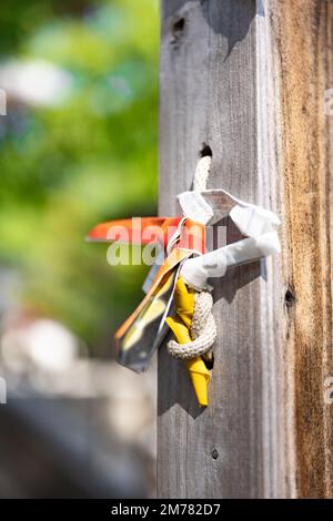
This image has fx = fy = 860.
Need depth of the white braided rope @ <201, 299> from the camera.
Approx. 18.6 inches.
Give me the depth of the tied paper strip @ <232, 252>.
Approx. 18.0 inches.
